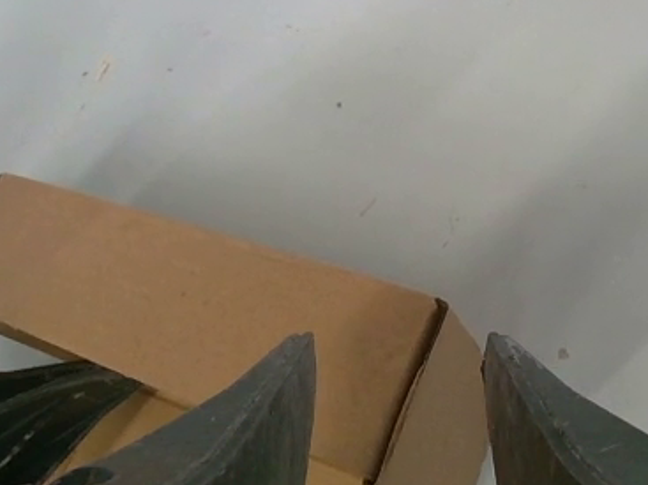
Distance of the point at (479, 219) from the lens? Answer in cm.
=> 27.6 centimeters from the camera.
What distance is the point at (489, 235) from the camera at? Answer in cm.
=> Roughly 27.2 centimeters from the viewpoint.
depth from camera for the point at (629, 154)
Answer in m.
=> Roughly 0.259 meters.
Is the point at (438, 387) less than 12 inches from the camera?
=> yes
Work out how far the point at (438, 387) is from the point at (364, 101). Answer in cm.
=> It comes to 17.5 centimeters.
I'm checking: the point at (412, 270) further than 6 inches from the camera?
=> yes
